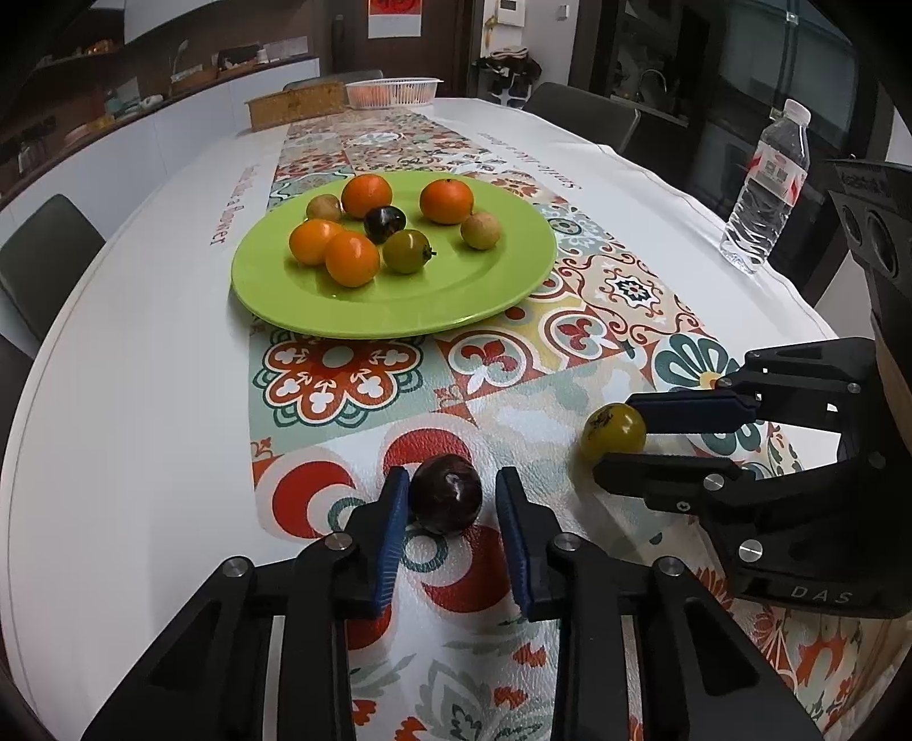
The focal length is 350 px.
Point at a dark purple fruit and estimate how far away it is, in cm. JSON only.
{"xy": [444, 489], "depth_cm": 11.1}
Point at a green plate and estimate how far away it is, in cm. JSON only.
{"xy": [463, 286], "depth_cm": 18.8}
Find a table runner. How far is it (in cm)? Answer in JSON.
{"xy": [451, 662], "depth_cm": 9.2}
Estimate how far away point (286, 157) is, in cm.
40.2
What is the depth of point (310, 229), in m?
0.187
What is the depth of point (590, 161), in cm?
43.2
